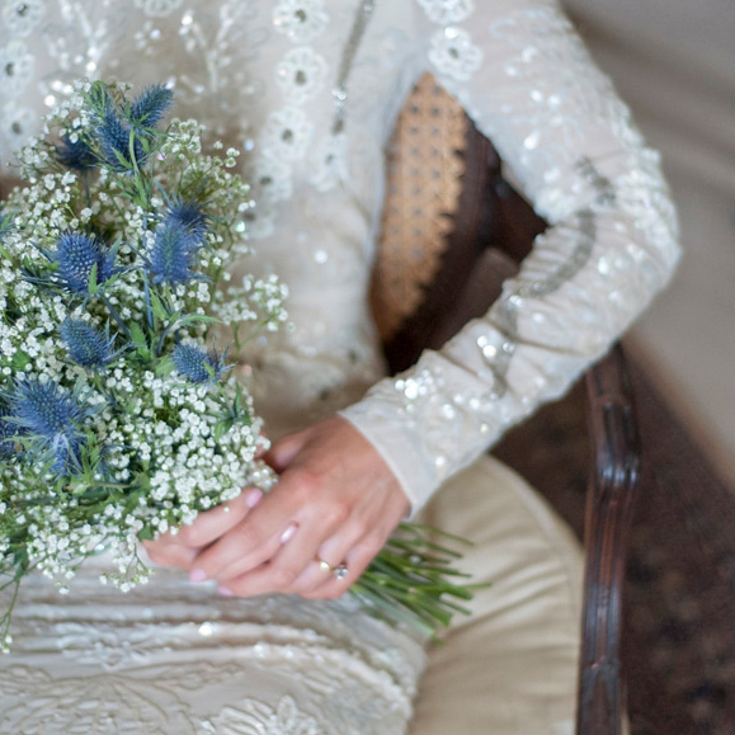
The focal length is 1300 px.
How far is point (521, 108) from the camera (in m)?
1.031
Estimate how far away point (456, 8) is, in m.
1.025
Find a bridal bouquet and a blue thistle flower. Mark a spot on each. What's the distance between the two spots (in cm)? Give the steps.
Bridal bouquet: pixel (45, 377), depth ≈ 74.6 cm
Blue thistle flower: pixel (51, 424), depth ≈ 71.9 cm
Gap across the image ≈ 2.7 cm
Depth gap = 74.6 − 71.9 = 2.7 cm
Distance = √(gap across the image² + depth gap²) = √(2.7² + 2.7²) = 3.8 cm
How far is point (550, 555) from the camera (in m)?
1.110
